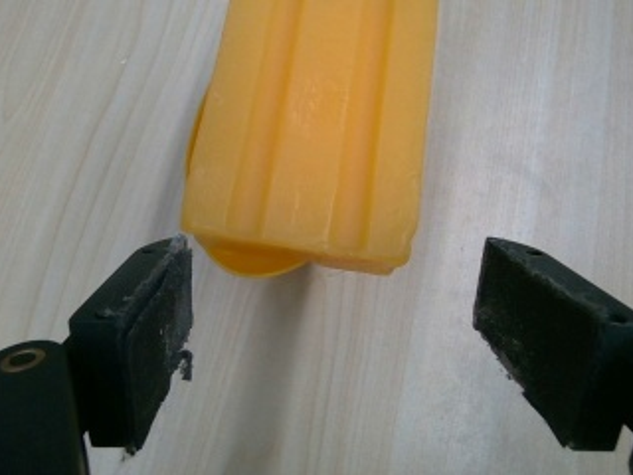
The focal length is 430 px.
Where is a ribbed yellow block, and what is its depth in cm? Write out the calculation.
Location: (303, 179)
Edge pixels: (199, 123), (421, 145)
Span in pixels = √((421 - 199)² + (145 - 123)²) = 223 px
Actual span ≈ 6.8 cm
Distance from the camera = focal length · actual span / span in pixels = 430 · 6.8 / 223 = 13.1 cm
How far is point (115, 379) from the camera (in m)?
0.07
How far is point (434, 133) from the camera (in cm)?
22.5
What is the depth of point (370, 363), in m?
0.20
